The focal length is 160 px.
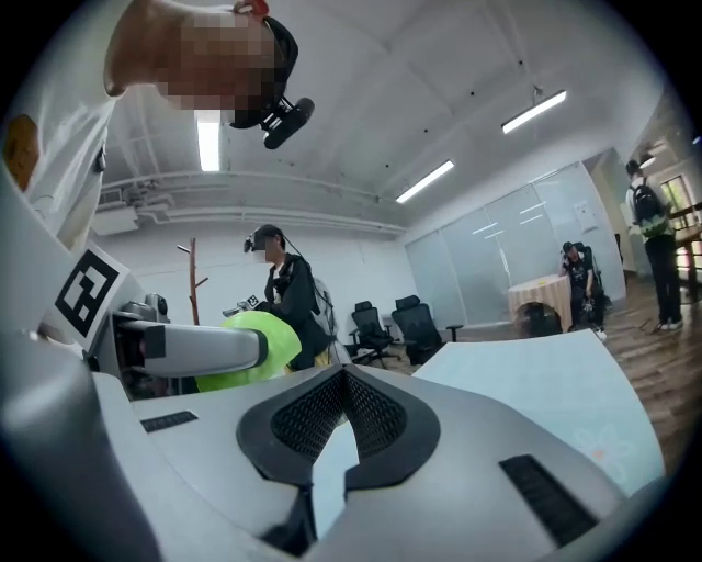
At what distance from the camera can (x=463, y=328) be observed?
9.635ft

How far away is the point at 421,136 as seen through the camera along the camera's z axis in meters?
2.180

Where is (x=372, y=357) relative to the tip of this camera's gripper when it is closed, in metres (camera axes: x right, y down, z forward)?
(0.426, 1.273, 2.689)

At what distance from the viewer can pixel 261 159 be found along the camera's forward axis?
208.6 centimetres

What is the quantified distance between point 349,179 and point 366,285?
86.66 inches

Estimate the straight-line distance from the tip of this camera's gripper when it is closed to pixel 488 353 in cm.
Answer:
86.1

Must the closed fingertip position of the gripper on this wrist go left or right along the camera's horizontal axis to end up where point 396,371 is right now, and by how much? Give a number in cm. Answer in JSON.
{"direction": "right", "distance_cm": 67.7}

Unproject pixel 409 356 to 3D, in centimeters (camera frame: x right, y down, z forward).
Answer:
(65.3, 78.9, 164.2)

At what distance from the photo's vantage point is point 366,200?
3.166m

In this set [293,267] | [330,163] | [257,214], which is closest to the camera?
[293,267]

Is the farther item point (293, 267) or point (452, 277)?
point (452, 277)

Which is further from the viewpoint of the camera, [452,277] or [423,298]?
[423,298]

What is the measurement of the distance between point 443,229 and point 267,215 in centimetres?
333.6

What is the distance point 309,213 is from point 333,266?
3.420 feet

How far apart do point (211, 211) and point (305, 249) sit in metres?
1.577

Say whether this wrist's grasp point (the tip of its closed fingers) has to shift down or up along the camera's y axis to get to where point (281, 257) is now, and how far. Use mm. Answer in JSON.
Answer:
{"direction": "up", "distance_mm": 219}

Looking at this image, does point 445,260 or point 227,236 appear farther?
point 445,260

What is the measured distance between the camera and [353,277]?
126.03 inches

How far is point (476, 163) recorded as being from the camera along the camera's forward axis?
2314mm

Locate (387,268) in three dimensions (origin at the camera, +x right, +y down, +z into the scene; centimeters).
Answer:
(88.2, -32.5, 369.6)

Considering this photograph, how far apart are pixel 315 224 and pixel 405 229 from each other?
7.389 ft

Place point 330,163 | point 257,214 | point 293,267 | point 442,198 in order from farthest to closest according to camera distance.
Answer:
point 442,198 → point 330,163 → point 257,214 → point 293,267

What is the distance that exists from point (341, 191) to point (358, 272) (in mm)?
1603

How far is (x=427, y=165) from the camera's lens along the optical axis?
2.680 meters

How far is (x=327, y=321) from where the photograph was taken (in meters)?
1.036

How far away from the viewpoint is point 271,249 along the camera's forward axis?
1000mm

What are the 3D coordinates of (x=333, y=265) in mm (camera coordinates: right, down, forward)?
(-275, -328, 3060)
